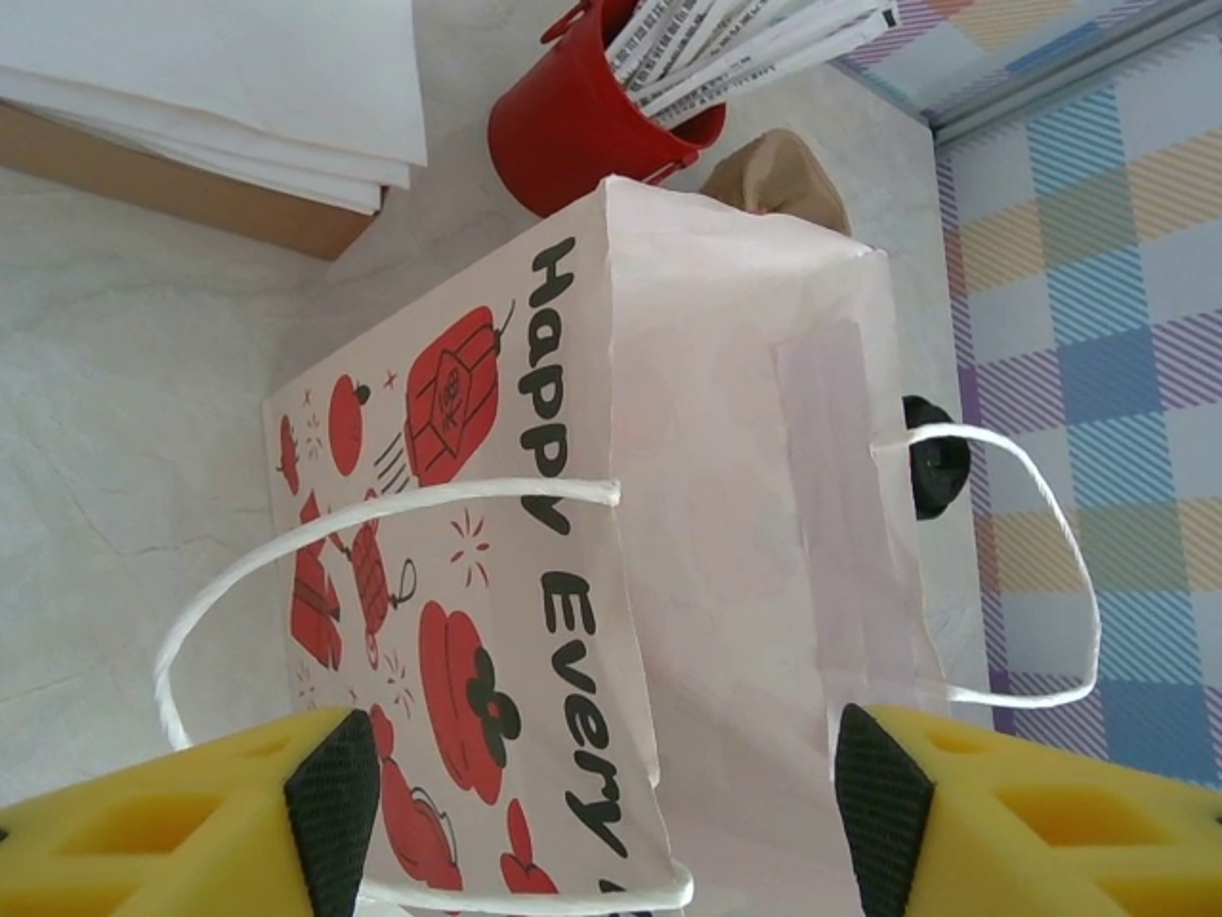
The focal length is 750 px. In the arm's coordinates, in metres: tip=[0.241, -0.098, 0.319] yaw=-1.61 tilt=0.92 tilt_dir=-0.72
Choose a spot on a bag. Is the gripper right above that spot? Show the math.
Bag: pixel (694, 352)
Where the gripper would land: (162, 661)
Gap right in the picture ~ 0.141 m
Gap up in the picture ~ 0.118 m
Picture right, in the arm's axes = (cos(yaw), sin(yaw)) = (cos(-1.61), sin(-1.61)) = (-0.039, -0.999)
Picture up, in the arm's axes = (-sin(yaw), cos(yaw)) = (0.999, -0.039)
Move = gap right * picture right + gap up * picture up = 0.141 * (-0.039, -0.999) + 0.118 * (0.999, -0.039) = (0.112, -0.145) m
Target = tip + move = (0.241, -0.098) + (0.112, -0.145) = (0.353, -0.243) m
Distance to move = sqrt(0.112**2 + (-0.145)**2) = 0.183 m
Lined up (within 0.02 m)? 0.183 >= 0.02, so no
